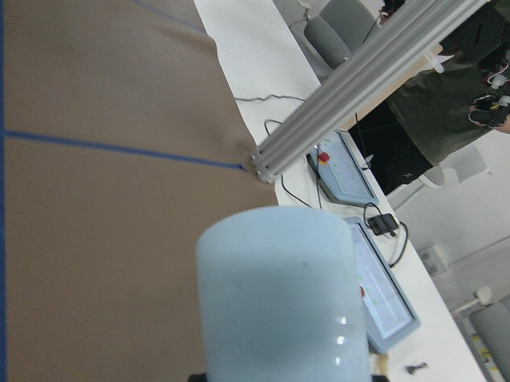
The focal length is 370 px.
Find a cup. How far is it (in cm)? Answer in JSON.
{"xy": [282, 294], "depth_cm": 13.3}
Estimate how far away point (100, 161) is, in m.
0.433
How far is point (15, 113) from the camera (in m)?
0.390
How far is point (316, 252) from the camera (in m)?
0.142
